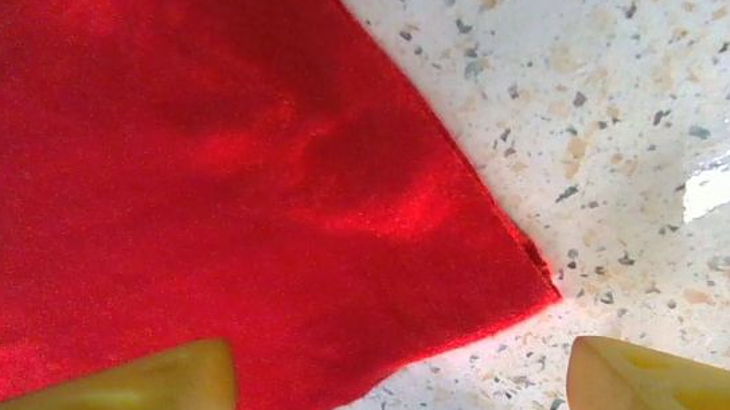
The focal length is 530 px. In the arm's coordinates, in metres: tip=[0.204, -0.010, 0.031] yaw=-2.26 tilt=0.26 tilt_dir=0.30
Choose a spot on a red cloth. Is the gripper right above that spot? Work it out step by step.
Red cloth: at (198, 157)
Spot straight below the gripper: (421, 301)
Error right in the image: about -0.048 m
Error up in the image: about 0.030 m
Image right, in the arm's axes = (cos(yaw), sin(yaw)) = (cos(-2.26), sin(-2.26)) = (-0.636, -0.772)
Image up, in the arm's axes = (-sin(yaw), cos(yaw)) = (0.772, -0.636)
Move = error right * image right + error up * image up = -0.048 * (-0.636, -0.772) + 0.030 * (0.772, -0.636) = (0.054, 0.018) m
Target = tip + move = (0.204, -0.010) + (0.054, 0.018) = (0.258, 0.008) m
Length of the move = sqrt(0.054^2 + 0.018^2) = 0.057 m
Lined up (within 0.02 m)? 0.057 >= 0.02, so no
